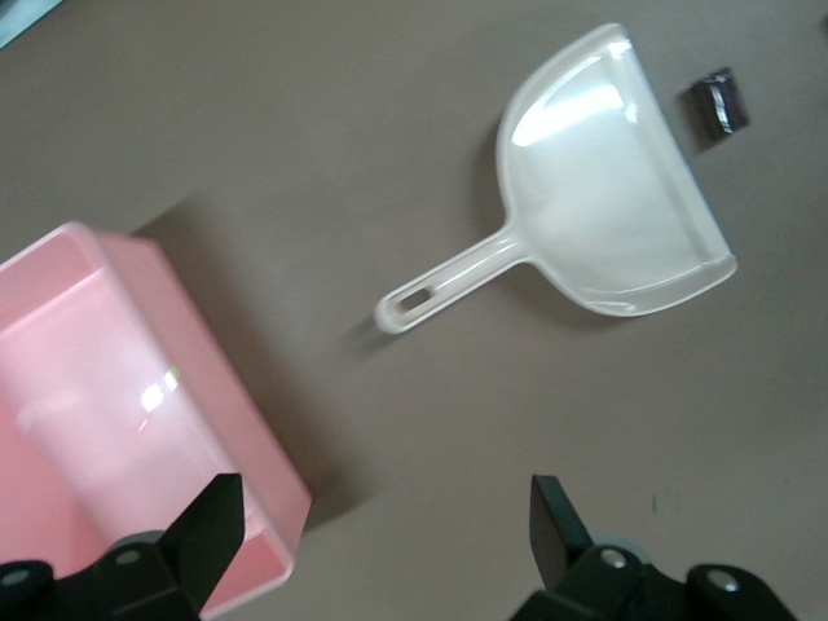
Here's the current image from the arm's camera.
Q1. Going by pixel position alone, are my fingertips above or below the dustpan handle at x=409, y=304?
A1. In the picture, the fingertips are below the dustpan handle at x=409, y=304.

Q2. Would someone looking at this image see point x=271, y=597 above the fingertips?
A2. No.

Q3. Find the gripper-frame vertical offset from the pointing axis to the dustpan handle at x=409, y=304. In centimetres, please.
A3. Move the gripper 4.6 centimetres up.

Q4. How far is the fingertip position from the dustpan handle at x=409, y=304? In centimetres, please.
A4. Around 30.5 centimetres, I'd say.

